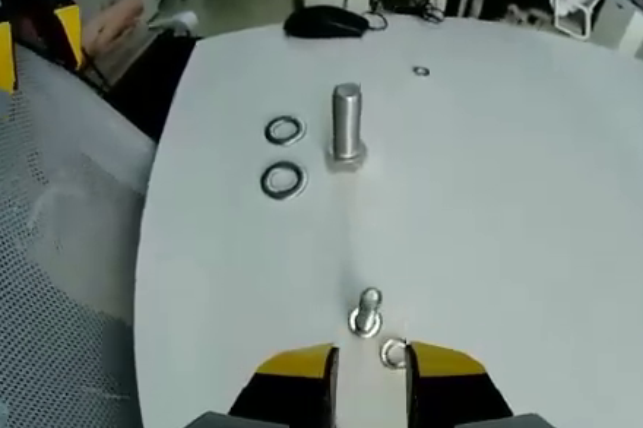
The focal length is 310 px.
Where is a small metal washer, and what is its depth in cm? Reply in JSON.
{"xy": [285, 165], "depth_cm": 23.5}
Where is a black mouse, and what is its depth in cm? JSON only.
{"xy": [312, 22], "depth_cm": 34.1}
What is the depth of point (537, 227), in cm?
21.6
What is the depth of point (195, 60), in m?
0.34
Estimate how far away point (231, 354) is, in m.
0.16
